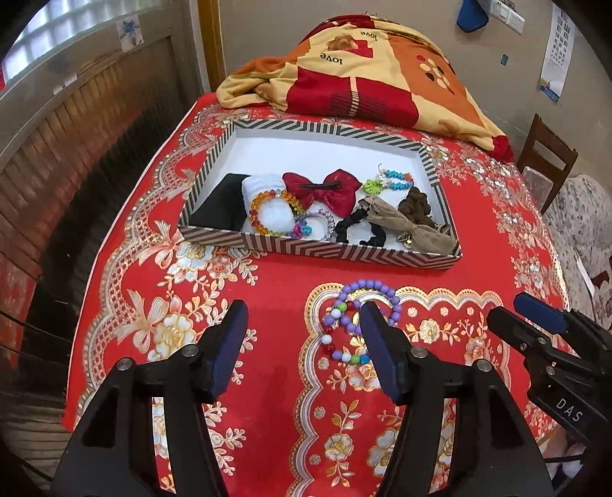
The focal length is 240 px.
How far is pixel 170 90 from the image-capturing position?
1.503 feet

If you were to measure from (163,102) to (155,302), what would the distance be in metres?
0.54

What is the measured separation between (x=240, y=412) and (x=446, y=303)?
10.00 inches

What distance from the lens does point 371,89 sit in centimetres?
39.6

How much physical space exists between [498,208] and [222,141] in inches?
19.93

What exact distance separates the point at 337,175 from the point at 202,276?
0.22m

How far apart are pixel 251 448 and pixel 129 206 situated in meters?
0.36

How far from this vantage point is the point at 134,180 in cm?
42.3

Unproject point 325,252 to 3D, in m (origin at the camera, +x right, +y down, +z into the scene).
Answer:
(0.024, 0.002, 0.245)

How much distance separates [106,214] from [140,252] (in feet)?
0.73

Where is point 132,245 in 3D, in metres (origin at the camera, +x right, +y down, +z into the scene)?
(-0.229, -0.007, 0.258)

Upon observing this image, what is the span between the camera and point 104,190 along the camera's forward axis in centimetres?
33.5

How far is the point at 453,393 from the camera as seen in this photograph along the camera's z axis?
62mm

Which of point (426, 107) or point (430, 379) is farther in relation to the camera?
point (426, 107)

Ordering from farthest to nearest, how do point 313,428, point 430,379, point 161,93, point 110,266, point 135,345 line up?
1. point 161,93
2. point 110,266
3. point 135,345
4. point 313,428
5. point 430,379

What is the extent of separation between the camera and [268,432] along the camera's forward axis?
6.68 inches

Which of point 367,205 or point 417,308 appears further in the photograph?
point 367,205

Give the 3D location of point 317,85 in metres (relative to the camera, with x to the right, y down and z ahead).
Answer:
(0.031, -0.347, 0.410)

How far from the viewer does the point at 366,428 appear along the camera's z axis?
173 millimetres

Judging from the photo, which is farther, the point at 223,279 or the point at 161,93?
the point at 161,93

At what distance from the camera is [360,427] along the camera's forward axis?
174mm

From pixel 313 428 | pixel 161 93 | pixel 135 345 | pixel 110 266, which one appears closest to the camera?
pixel 313 428

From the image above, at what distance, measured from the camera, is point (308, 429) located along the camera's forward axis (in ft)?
0.57
